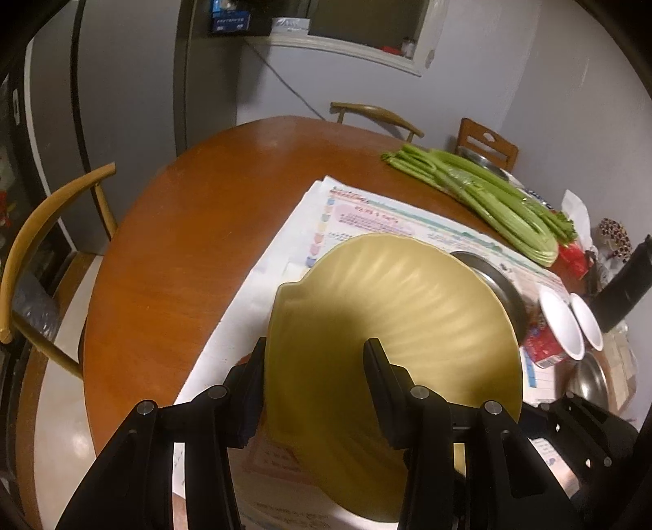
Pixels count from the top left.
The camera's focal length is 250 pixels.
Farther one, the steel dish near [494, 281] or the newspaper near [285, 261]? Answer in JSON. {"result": "steel dish"}
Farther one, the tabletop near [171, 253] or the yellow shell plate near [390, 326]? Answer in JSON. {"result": "tabletop"}
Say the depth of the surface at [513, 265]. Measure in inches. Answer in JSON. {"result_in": 12.9}
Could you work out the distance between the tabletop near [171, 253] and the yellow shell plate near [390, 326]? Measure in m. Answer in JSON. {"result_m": 0.208}
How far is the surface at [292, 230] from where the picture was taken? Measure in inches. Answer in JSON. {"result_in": 10.4}
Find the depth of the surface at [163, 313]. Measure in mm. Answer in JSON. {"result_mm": 174}
